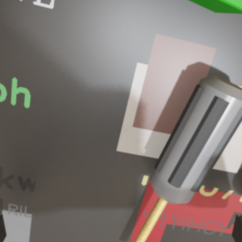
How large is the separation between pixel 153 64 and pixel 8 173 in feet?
0.267

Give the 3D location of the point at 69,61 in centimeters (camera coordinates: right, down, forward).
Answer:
(-2.0, -2.3, 10.6)

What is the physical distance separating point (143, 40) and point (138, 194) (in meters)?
0.071

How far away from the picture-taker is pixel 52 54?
10.5cm

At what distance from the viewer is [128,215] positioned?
0.443ft

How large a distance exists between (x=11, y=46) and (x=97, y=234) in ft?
0.323

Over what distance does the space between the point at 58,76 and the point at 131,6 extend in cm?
3.8

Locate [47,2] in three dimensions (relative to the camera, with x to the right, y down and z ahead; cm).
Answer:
(-2.6, -4.2, 9.8)

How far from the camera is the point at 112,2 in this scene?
0.098 meters

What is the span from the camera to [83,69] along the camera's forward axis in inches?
4.21

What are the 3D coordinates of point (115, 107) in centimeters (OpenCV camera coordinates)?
(-0.2, -0.6, 11.3)

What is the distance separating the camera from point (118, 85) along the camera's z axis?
10.9 centimetres

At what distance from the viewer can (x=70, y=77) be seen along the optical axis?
4.26 inches

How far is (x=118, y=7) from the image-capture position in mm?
98

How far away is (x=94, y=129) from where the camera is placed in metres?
0.117

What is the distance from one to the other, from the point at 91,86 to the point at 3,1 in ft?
0.139

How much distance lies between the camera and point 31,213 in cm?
13.4
